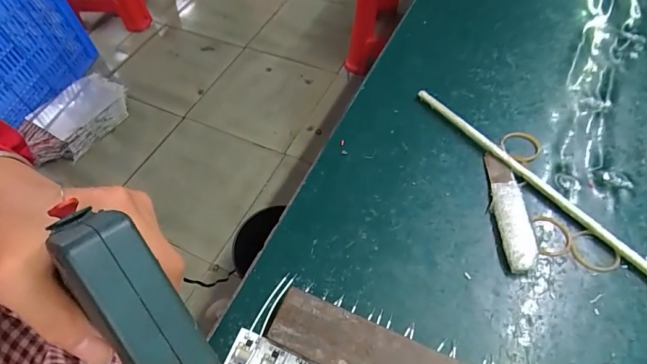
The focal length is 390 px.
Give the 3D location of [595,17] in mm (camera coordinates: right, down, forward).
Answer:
(261, -158, 381)

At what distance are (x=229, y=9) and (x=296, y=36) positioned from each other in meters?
0.33

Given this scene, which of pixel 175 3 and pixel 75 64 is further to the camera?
pixel 175 3

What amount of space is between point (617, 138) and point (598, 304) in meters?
0.14

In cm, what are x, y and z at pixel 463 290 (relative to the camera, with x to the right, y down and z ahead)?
(9.1, 7.1, 26.1)

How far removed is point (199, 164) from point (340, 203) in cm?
95.5

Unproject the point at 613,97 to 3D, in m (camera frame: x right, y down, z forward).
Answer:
(0.247, -0.072, 0.339)

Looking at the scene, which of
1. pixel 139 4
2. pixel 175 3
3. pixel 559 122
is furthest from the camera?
pixel 175 3

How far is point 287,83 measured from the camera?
133.5 cm

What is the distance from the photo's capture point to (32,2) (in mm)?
1206

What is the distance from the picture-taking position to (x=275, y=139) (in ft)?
4.01

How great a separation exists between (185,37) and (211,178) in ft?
2.16

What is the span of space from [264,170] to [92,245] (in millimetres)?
1030

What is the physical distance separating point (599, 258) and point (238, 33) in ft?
4.51

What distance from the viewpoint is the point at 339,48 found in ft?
4.35

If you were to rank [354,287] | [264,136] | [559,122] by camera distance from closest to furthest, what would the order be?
[354,287], [559,122], [264,136]

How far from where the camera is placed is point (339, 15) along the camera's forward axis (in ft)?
4.37

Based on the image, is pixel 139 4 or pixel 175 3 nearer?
pixel 139 4

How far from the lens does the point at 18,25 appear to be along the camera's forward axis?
1.19m

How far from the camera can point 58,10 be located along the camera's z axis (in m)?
1.27

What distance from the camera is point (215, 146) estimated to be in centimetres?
119.9

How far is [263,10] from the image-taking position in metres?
1.41

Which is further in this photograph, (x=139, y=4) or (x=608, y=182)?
(x=139, y=4)
